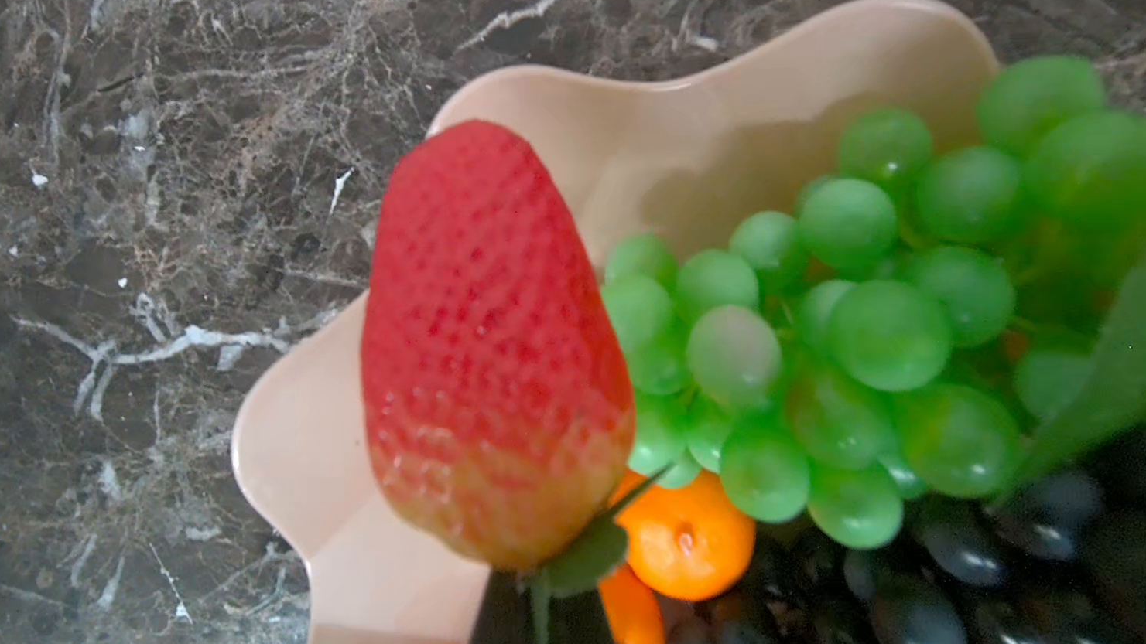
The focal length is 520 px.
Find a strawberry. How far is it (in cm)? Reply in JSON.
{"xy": [498, 397], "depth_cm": 6.5}
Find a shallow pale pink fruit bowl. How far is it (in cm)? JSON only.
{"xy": [674, 156], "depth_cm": 14.0}
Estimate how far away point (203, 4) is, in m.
0.208
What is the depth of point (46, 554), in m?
0.221
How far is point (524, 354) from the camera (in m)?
0.066
